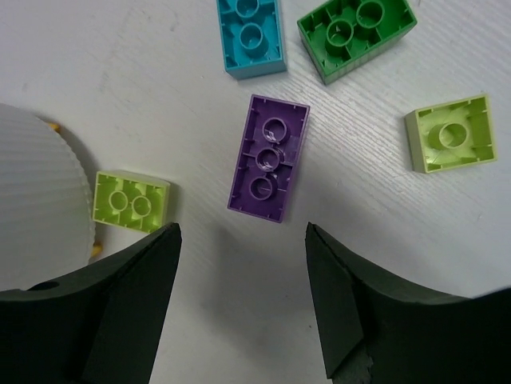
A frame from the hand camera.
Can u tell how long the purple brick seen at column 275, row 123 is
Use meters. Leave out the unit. 0.062
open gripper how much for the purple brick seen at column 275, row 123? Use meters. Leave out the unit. 0.031
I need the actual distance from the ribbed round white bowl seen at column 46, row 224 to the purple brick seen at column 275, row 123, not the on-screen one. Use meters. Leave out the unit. 0.136
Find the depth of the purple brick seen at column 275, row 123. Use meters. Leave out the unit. 0.171
